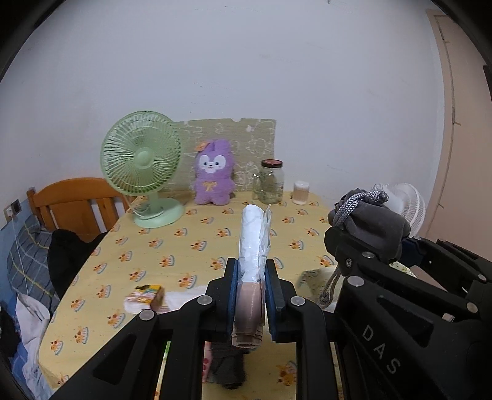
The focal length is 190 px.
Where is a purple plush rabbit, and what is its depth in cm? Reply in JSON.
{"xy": [214, 163], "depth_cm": 59.3}
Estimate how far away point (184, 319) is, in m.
0.061
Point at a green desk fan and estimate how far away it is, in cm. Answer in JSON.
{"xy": [140, 150], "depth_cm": 36.5}
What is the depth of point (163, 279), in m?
0.341
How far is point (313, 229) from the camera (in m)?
0.503
